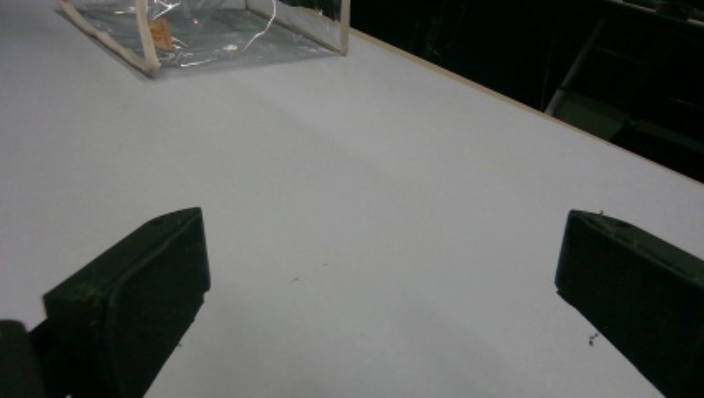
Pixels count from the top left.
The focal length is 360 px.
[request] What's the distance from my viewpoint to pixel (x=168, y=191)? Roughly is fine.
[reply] 21 centimetres
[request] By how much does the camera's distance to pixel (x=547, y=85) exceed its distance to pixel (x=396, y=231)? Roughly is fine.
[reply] 135 centimetres
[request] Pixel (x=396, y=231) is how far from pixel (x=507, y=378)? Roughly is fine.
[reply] 10 centimetres
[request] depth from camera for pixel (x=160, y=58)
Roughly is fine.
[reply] 33 centimetres
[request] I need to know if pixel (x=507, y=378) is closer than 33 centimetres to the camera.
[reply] Yes
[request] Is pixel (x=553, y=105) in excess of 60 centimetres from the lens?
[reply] Yes
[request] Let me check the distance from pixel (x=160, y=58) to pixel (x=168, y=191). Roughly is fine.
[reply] 18 centimetres
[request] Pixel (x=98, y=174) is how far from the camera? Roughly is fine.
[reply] 21 centimetres
